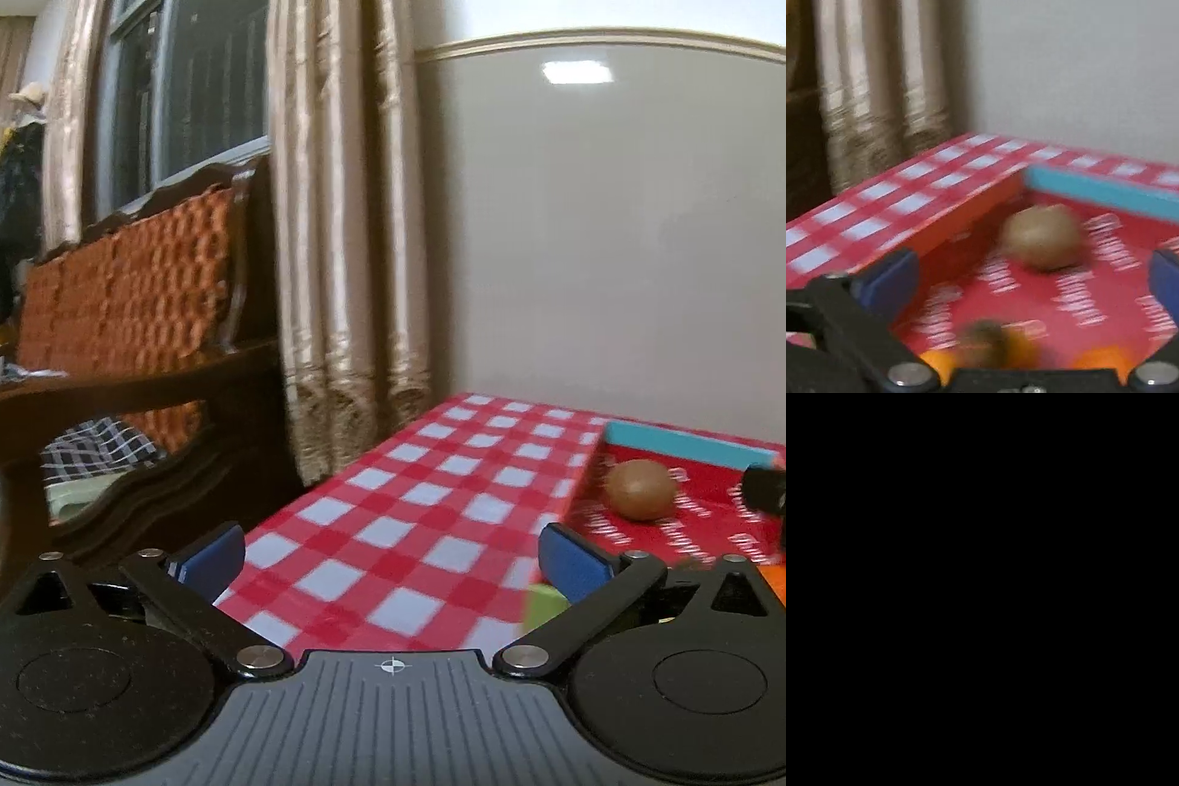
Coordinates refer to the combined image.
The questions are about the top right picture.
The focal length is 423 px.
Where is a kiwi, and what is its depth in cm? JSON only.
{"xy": [1044, 238], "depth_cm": 30.1}
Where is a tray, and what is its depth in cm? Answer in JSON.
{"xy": [1120, 195], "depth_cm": 33.0}
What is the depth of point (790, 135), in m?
0.67
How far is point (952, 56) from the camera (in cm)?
68.1
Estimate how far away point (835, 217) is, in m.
0.39
